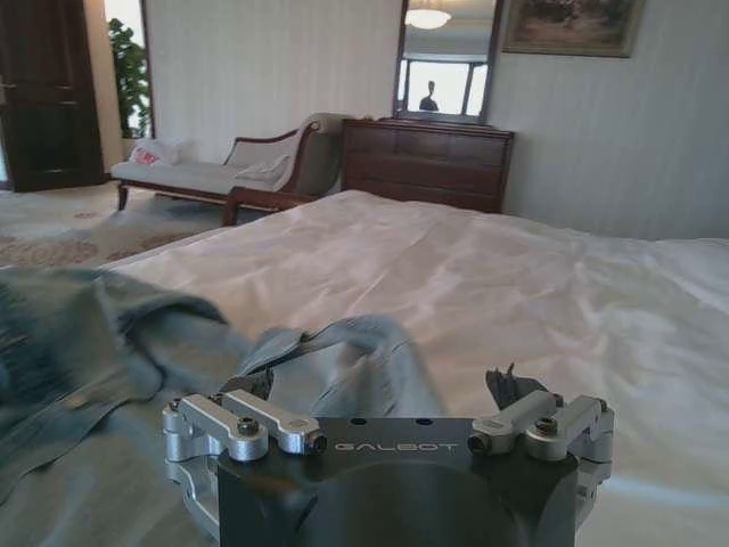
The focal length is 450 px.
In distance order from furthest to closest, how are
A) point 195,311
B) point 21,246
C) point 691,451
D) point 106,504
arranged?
1. point 21,246
2. point 195,311
3. point 691,451
4. point 106,504

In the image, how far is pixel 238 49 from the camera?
12.166 feet

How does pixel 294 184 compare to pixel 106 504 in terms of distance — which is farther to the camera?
pixel 294 184

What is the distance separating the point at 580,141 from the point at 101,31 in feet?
14.920

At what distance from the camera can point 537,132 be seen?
3.166 metres

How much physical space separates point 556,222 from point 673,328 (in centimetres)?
281.3

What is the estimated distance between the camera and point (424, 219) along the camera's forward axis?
1.348m

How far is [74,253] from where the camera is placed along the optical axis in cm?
266.8

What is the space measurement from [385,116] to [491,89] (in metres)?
0.804

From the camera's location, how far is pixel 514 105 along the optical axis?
124.46 inches

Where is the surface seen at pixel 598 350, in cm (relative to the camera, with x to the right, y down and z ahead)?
(35.0, 10.9, 64.6)

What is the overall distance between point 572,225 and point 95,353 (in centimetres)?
334.1

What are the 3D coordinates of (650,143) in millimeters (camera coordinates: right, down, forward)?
(1955, -888, 2951)

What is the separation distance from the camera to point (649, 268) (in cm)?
113.9

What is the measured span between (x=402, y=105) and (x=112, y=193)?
114.67 inches

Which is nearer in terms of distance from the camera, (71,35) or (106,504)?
(106,504)

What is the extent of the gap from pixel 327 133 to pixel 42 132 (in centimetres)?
285.2

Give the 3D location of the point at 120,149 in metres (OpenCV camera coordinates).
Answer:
(-2.621, -1.384, 4.864)

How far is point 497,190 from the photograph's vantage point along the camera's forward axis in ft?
9.551

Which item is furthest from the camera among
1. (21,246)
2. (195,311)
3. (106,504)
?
(21,246)

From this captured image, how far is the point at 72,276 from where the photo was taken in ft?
1.823

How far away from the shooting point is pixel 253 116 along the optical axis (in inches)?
151.33
